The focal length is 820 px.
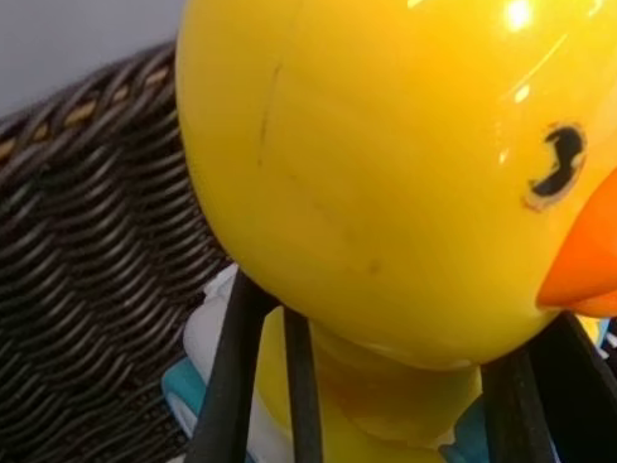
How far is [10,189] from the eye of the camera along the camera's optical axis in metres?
0.191

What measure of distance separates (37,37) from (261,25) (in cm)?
10.3

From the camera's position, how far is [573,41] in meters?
0.094

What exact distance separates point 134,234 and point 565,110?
0.505ft

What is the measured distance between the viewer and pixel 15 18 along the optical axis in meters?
0.176

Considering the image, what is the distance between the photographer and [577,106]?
95 mm

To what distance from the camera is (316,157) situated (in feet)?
0.316

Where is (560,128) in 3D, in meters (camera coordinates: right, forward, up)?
(0.030, 0.095, 0.012)

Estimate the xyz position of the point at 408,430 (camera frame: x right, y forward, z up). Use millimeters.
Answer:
(18, 140, -35)

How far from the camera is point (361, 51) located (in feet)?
0.301

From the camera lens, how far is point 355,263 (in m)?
0.101

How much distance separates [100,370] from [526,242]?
0.580 ft

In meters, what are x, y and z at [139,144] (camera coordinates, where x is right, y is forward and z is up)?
(-0.043, 0.209, 0.022)

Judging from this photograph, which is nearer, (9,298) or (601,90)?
(601,90)

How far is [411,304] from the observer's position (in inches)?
4.04

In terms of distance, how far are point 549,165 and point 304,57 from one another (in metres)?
0.031

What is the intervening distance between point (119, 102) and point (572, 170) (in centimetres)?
12.9

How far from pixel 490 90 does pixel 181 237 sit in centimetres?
16.1

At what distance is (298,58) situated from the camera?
0.311 feet

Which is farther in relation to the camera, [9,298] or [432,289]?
[9,298]
